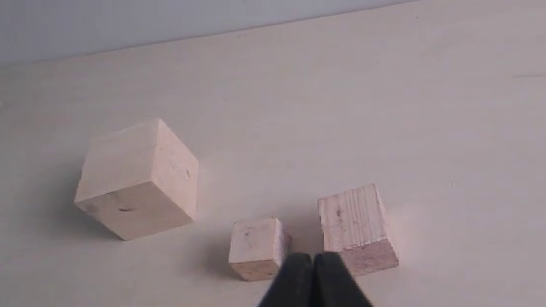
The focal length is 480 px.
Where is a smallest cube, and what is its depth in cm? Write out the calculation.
Position in the image: (259, 244)
Edge pixels: (259, 219), (259, 279)
Apparent size = 279 - 219 = 60 px
Real size ~ 5.1 cm
Distance from the camera = focal length * real size / apparent size = 480 * 5.1 / 60 = 40.8 cm
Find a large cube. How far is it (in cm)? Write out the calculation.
Position in the image: (136, 187)
Edge pixels: (74, 198), (197, 164)
Apparent size = sqrt((197 - 74)**2 + (198 - 164)**2) = 128 px
Real size ~ 12.5 cm
Distance from the camera = focal length * real size / apparent size = 480 * 12.5 / 128 = 46.9 cm
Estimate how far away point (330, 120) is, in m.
0.504
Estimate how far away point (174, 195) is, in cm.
45.8
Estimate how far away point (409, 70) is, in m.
0.507
